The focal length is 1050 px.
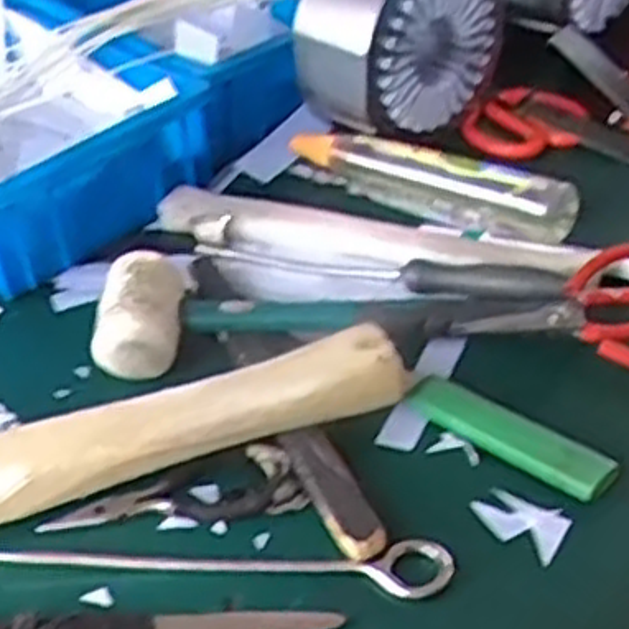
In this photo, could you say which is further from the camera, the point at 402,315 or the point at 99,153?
the point at 99,153

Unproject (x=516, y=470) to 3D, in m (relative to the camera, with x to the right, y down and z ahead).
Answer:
(0.102, 0.079, 0.530)

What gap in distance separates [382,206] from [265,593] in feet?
1.112

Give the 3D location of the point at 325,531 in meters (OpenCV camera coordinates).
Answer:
(0.005, 0.105, 0.501)

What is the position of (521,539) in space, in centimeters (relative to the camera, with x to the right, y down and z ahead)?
(9.9, 10.7, 49.9)

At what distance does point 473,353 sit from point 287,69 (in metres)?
0.285

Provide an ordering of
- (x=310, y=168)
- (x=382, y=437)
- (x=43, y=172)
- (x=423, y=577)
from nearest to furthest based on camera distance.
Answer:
(x=423, y=577), (x=382, y=437), (x=43, y=172), (x=310, y=168)

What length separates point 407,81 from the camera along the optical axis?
743 millimetres

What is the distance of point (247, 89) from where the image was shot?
76.1 centimetres

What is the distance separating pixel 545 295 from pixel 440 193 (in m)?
0.142

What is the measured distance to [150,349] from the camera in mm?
587

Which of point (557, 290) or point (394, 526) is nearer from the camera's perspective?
point (394, 526)

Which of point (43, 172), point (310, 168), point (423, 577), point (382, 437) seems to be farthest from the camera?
point (310, 168)

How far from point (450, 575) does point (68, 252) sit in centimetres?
35.0

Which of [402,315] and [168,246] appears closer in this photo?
[402,315]

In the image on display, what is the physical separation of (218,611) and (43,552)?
93 mm

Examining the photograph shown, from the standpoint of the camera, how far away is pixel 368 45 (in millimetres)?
694

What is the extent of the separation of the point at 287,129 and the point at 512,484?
0.365m

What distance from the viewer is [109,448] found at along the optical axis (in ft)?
1.714

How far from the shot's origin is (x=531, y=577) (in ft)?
1.609

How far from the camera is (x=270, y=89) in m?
0.772

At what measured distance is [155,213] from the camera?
0.735 m

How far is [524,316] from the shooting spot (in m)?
0.595
